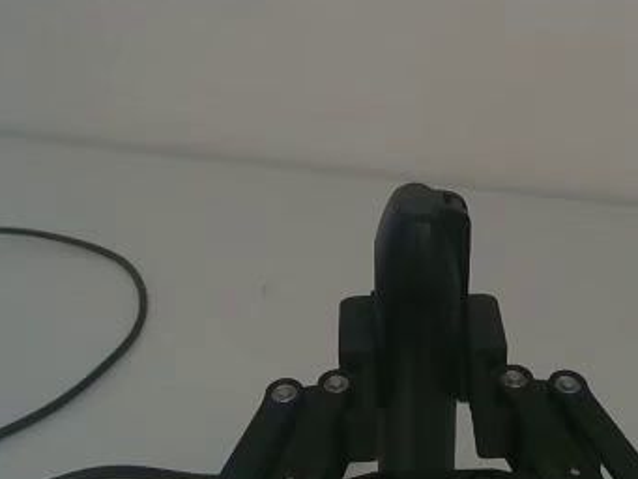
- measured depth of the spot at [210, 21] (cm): 59
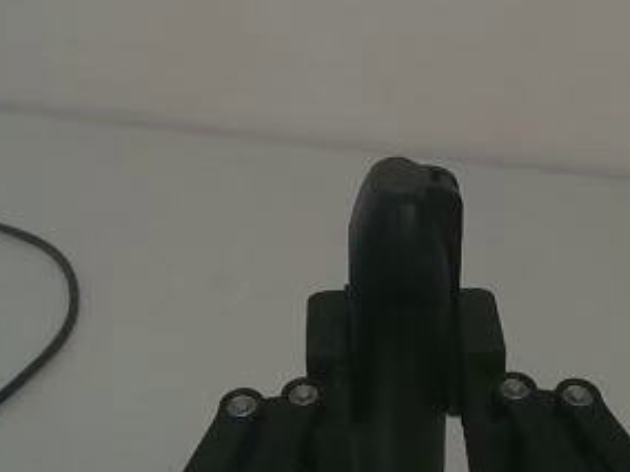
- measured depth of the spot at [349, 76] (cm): 60
